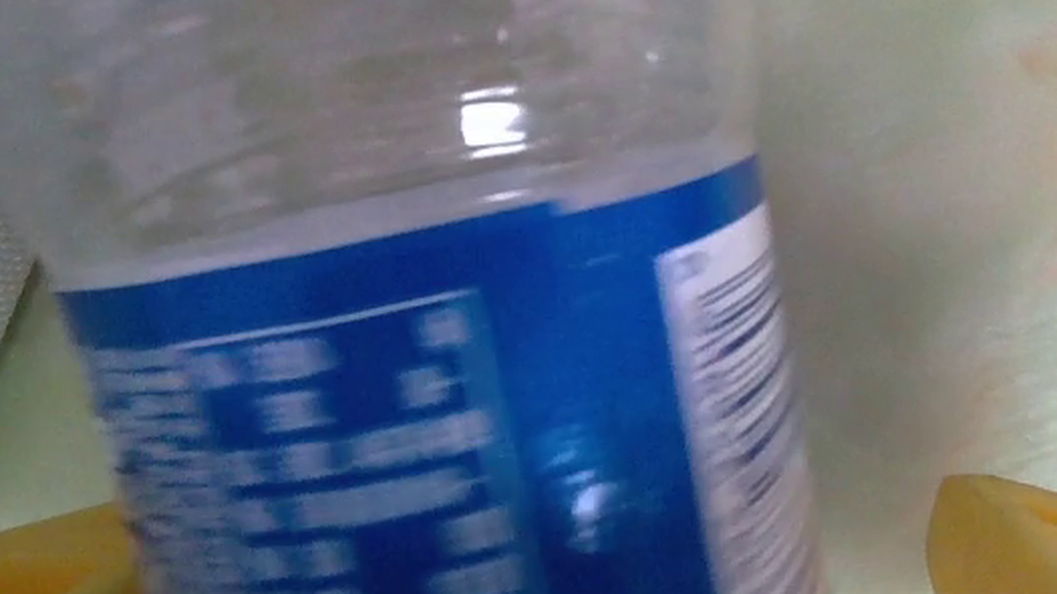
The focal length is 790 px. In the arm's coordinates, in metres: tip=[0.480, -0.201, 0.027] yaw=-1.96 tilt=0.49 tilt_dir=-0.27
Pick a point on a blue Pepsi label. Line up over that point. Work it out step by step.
Blue Pepsi label: at (484, 458)
Where the gripper would land: (602, 464)
Gap right in the image ~ -0.004 m
Gap up in the image ~ 0.015 m
Image right, in the arm's axes = (cos(yaw), sin(yaw)) = (cos(-1.96), sin(-1.96)) = (-0.379, -0.925)
Image up, in the arm's axes = (-sin(yaw), cos(yaw)) = (0.925, -0.379)
Move = gap right * image right + gap up * image up = -0.004 * (-0.379, -0.925) + 0.015 * (0.925, -0.379) = (0.015, -0.002) m
Goal = tip + move = (0.480, -0.201) + (0.015, -0.002) = (0.495, -0.203) m
Length of the move = sqrt(0.015**2 + (-0.002)**2) = 0.015 m
Lined up before moving (within 0.02 m)? 0.015 < 0.02, so yes
